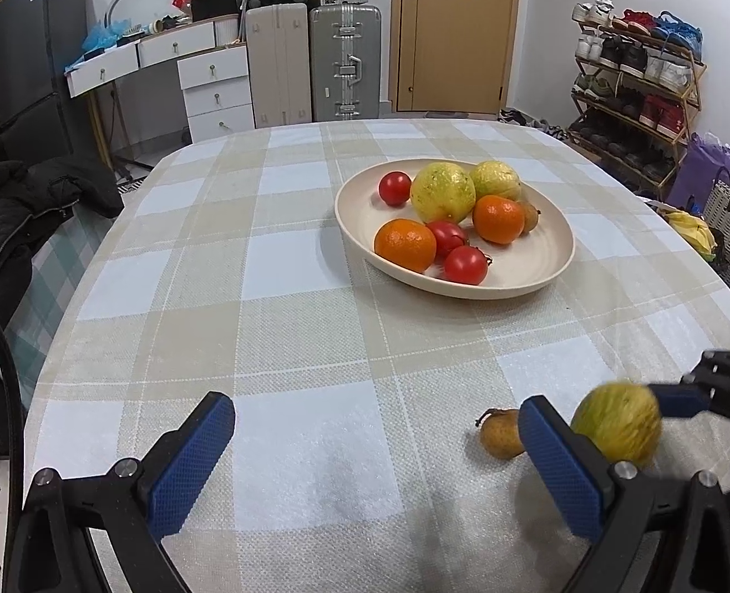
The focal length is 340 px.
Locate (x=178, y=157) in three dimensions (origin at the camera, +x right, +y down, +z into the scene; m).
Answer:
(-0.355, -0.262, 0.540)

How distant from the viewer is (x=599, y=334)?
24.6cm

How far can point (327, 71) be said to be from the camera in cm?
179.4

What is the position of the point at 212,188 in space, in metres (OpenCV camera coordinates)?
(-0.216, -0.152, 0.432)

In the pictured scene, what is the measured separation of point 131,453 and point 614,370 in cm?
36.5

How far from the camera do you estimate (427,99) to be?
2720 millimetres

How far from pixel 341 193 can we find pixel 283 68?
78.04 inches

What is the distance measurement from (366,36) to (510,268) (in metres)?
2.081

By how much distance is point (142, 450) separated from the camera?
175mm

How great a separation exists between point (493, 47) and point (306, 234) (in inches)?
131.11

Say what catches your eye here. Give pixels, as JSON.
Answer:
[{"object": "cream bowl", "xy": [545, 275]}]

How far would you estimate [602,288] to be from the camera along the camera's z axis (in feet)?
0.945

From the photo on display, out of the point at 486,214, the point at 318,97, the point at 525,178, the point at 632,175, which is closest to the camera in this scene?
the point at 486,214

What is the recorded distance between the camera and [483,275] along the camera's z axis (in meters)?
0.267

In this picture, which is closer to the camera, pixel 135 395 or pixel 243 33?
pixel 135 395

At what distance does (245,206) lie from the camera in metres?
0.389

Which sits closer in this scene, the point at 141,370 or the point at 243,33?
the point at 141,370

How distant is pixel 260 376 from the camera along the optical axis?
0.224 m
